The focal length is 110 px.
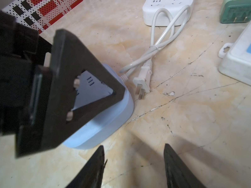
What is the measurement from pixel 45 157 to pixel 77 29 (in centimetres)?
31.9

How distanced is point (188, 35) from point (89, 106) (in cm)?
20.4

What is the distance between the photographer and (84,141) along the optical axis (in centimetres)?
11.4

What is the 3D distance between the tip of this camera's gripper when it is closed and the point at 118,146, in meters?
0.04

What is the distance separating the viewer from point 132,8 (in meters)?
0.29

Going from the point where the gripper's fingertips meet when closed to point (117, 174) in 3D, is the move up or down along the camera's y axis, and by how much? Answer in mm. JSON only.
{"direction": "down", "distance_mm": 36}

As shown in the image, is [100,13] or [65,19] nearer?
[100,13]

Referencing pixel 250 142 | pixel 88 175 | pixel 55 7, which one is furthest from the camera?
pixel 55 7

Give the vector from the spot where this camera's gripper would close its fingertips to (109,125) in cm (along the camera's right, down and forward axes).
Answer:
(-2.4, -1.6, 2.3)

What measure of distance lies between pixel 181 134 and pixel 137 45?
170mm

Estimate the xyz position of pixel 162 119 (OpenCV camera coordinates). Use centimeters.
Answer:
(4.8, 3.0, 13.1)

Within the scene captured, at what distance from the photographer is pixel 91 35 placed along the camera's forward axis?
28.7 centimetres

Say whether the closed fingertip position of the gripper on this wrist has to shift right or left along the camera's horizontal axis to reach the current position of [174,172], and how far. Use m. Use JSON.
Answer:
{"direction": "right", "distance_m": 0.028}

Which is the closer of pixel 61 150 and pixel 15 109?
pixel 15 109

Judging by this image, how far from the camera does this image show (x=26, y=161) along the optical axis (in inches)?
6.51

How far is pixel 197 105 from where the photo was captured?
125 millimetres

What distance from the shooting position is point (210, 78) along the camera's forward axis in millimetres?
135

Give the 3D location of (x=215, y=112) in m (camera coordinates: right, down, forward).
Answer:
(0.105, 0.021, 0.115)

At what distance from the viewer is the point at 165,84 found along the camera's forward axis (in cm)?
15.2

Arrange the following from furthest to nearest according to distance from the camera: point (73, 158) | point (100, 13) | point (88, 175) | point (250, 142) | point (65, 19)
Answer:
point (65, 19), point (100, 13), point (73, 158), point (250, 142), point (88, 175)

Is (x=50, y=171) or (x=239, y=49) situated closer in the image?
(x=239, y=49)

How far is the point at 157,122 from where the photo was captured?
5.19 inches

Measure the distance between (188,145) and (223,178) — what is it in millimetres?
35

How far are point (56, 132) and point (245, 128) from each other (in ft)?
0.56

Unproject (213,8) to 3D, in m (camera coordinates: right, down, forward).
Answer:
(0.176, -0.162, 0.195)

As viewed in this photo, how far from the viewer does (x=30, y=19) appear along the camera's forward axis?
0.41 metres
